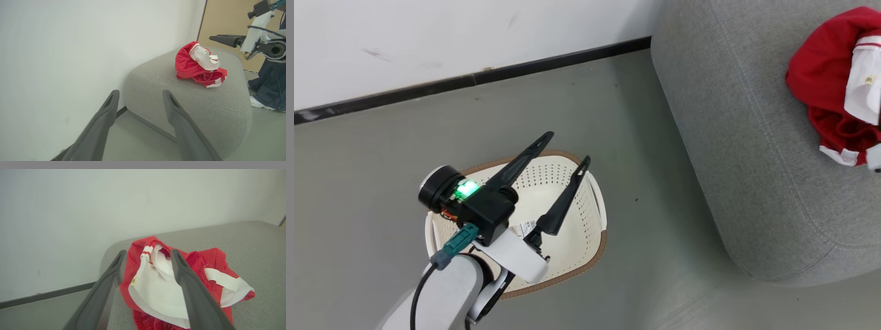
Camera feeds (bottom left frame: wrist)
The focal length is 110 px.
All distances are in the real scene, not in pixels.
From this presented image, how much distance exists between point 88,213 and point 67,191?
8.9 centimetres

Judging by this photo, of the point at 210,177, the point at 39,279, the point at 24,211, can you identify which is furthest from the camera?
the point at 39,279

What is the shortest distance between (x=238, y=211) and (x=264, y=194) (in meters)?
0.15

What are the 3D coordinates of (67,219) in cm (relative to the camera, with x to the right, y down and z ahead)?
(-26.7, -10.5, 37.9)

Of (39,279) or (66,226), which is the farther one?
(39,279)

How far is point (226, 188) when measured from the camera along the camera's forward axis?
45.8cm

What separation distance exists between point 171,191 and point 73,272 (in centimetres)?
58.4

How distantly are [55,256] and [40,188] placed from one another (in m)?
0.27

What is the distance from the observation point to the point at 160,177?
372mm

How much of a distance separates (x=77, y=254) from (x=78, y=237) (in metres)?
0.09

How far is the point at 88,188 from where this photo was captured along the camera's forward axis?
0.34 meters

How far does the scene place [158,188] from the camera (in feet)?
1.30

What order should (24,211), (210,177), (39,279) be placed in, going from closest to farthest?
(24,211) < (210,177) < (39,279)

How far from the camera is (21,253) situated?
0.41m

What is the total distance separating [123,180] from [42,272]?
0.54m

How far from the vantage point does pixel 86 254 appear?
1.639 ft

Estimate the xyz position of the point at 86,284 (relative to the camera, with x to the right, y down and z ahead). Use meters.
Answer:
(-0.305, 0.190, 0.588)

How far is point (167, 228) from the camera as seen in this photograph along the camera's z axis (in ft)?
1.72

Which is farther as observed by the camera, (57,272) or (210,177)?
(57,272)

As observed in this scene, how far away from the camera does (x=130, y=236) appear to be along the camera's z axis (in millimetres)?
498

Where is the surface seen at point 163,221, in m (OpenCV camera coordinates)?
(0.092, -0.124, 0.493)

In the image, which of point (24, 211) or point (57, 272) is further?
point (57, 272)

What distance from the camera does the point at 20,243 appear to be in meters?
0.38
